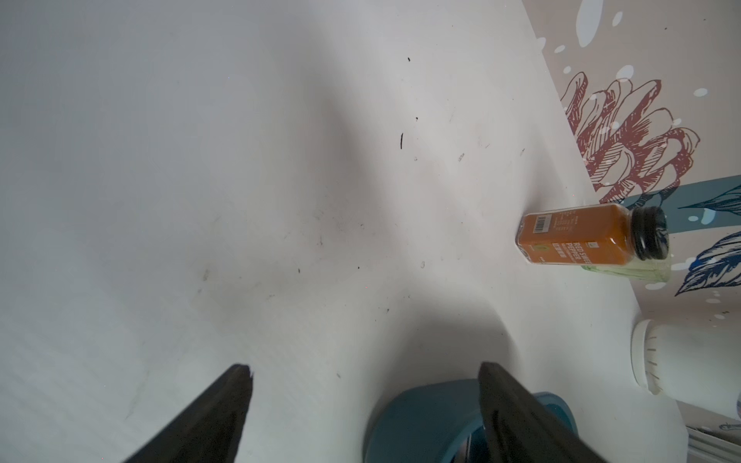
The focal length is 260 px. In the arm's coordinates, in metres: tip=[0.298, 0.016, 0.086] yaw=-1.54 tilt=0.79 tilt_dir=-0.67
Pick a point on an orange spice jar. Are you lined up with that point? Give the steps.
Orange spice jar: pixel (590, 235)
Where the gripper would land if lowered vertically: (297, 326)
Error right in the picture ≈ 0.244 m
Error up in the picture ≈ 0.056 m
Picture right, in the arm's axes = (cos(yaw), sin(yaw)) = (cos(-1.54), sin(-1.54)) = (0.031, -1.000)
Picture up, in the arm's axes = (-sin(yaw), cos(yaw)) = (1.000, 0.031)
Move = error right * picture right + error up * picture up = 0.244 * (0.031, -1.000) + 0.056 * (1.000, 0.031) = (0.064, -0.242) m
Goal = tip + move = (0.298, 0.016) + (0.064, -0.242) = (0.362, -0.226) m
Distance to move = sqrt(0.064^2 + (-0.242)^2) = 0.250 m
Lined up (within 0.02 m)? 0.250 >= 0.02, so no
